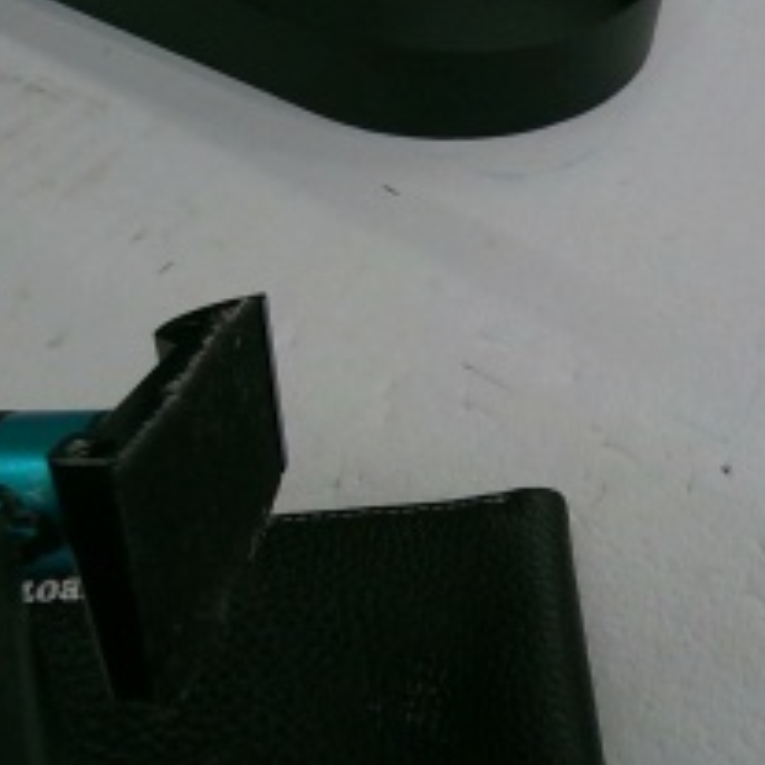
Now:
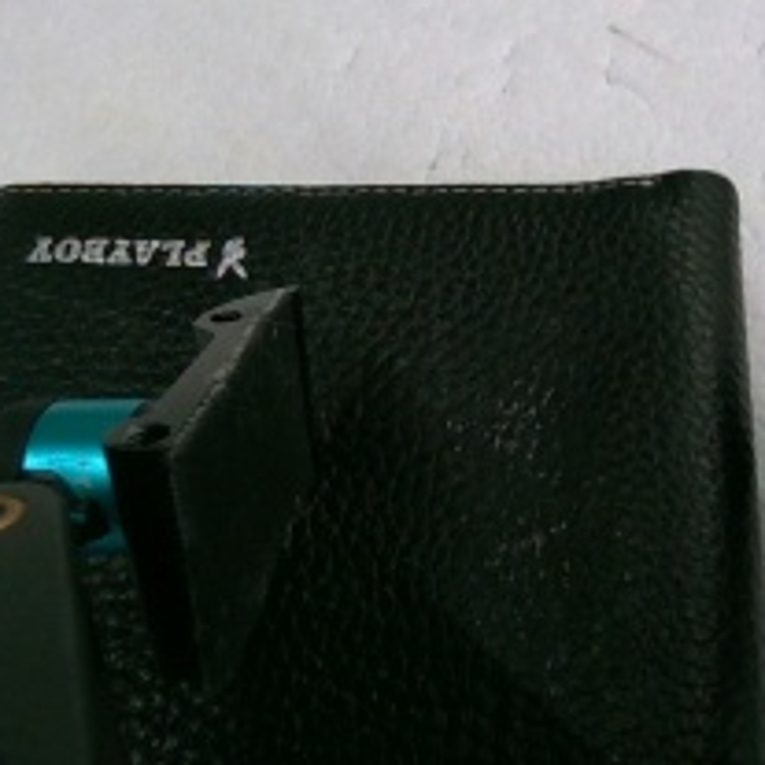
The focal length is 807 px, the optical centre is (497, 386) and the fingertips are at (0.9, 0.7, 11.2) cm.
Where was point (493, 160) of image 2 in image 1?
[383, 478]
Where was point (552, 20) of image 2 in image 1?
[419, 360]
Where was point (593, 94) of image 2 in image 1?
[455, 418]
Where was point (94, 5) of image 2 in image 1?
[46, 362]
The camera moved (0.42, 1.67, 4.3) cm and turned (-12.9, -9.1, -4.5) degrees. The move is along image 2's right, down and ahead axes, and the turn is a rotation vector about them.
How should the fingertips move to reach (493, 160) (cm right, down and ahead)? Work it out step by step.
Match in image 1: (383, 478)
Lens distortion: small
Without the rotation = (383, 478) rotated by (12.9, 9.1, 4.5) degrees = (513, 291)
Shift in y = 291 - 160 = 131 px
Pixels from centre = 291 - 386 = -95 px
Depth = (focal length * move down - pixels from centre * move ahead) / shift = (807 * 1.67 - (-95) * 4.3) / 131 = (1347.69 - (-408.5)) / 131 = 1756.19 / 131 = 13.4 cm
Right of the camera = (x - centre x) * depth / focal length = (493 - 497) * 13.4 / 807 = -0.1 cm
Down from the camera = (y - centre y) * depth / focal length = (160 - 386) * 13.4 / 807 = -3.8 cm
Offset = (right, down, depth) - fingertips = (-0.1, -3.8, 13.4) - (0.9, 0.7, 11.2) = (-1.0, -4.5, 2.2) cm
Would closing now pinch that exact spot? no
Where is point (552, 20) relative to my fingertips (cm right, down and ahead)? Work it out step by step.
Match in image 1: (419, 360)
Lens distortion: small
Without the rotation = (419, 360) rotated by (12.9, 9.1, 4.5) degrees = (557, 173)
Shift in y = 173 - 20 = 153 px
Pixels from centre = 173 - 386 = -213 px
Depth = (focal length * move down - pixels from centre * move ahead) / shift = (807 * 1.67 - (-213) * 4.3) / 153 = (1347.69 - (-915.9)) / 153 = 2263.59 / 153 = 14.8 cm
Right of the camera = (x - centre x) * depth / focal length = (552 - 497) * 14.8 / 807 = 1.0 cm
Down from the camera = (y - centre y) * depth / focal length = (20 - 386) * 14.8 / 807 = -6.7 cm
Offset = (right, down, depth) - fingertips = (1.0, -6.7, 14.8) - (0.9, 0.7, 11.2) = (0.1, -7.4, 3.6) cm
Would closing now pinch that exact spot? no
